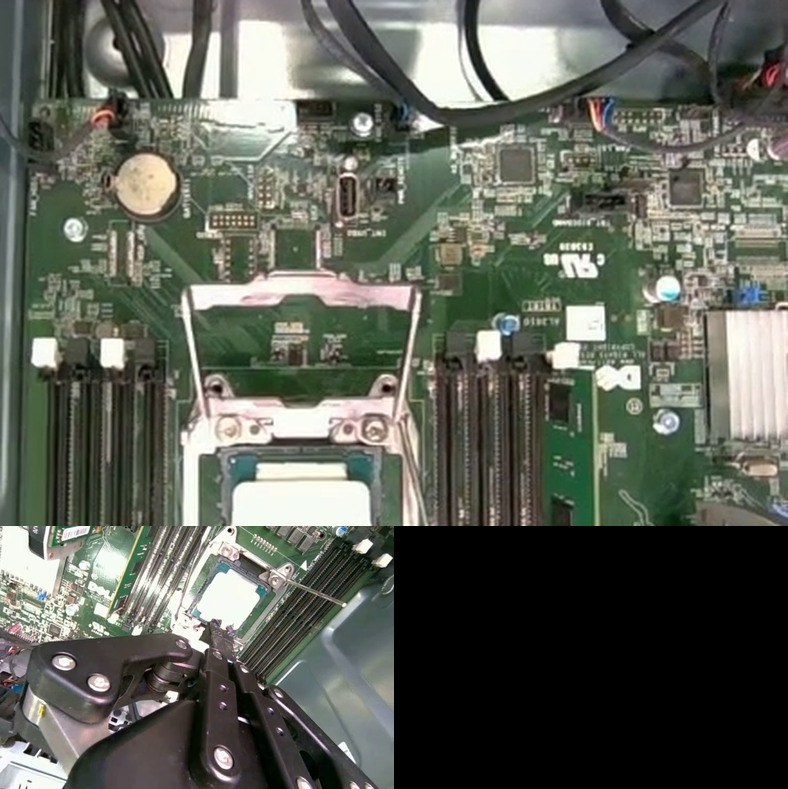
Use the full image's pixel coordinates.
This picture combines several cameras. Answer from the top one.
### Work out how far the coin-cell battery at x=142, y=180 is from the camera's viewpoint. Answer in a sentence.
It's 23.0cm away.

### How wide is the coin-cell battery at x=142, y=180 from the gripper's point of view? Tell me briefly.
Around 2.2cm across.

